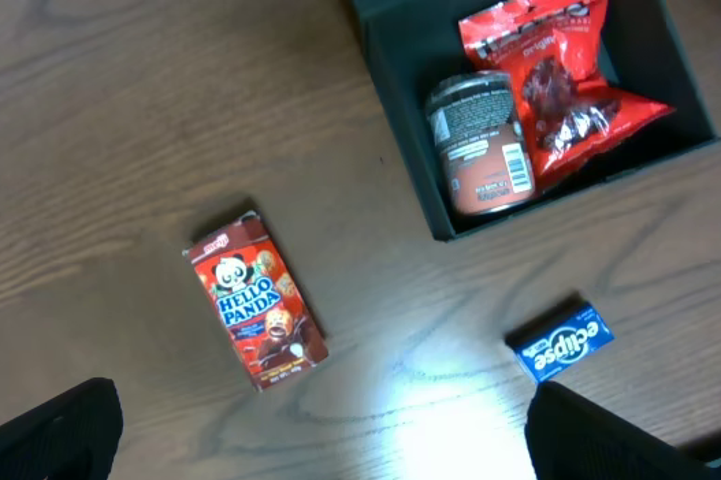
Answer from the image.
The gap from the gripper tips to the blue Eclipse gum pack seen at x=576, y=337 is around 36 centimeters.
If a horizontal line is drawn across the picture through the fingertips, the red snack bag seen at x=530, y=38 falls above it.
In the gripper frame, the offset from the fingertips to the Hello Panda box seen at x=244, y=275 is 6 centimeters left, 12 centimeters down and 26 centimeters forward.
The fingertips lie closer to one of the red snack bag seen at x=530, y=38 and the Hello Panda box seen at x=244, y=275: the Hello Panda box.
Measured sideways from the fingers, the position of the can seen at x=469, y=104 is 11 centimeters right.
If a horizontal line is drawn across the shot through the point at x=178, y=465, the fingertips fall above it.
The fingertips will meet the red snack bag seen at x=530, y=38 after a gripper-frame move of 17 centimeters right, 7 centimeters up and 32 centimeters forward.
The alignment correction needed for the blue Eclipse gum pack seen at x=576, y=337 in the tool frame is 22 centimeters right and 16 centimeters down.
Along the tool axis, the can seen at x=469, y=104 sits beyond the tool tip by 28 centimeters.
